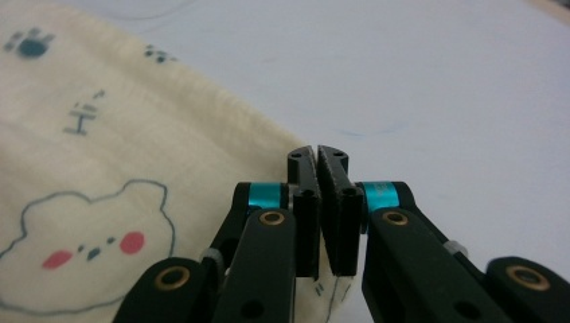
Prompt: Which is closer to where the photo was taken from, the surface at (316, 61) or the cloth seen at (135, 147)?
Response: The cloth seen at (135, 147)

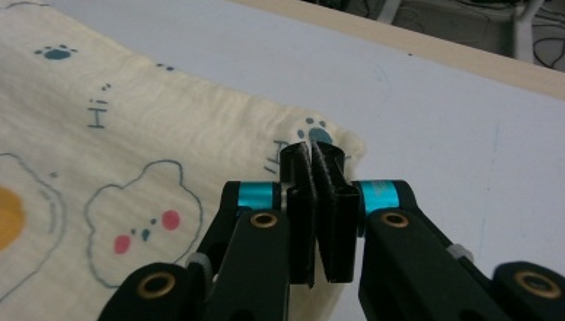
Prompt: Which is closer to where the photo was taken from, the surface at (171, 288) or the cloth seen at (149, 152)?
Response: The surface at (171, 288)

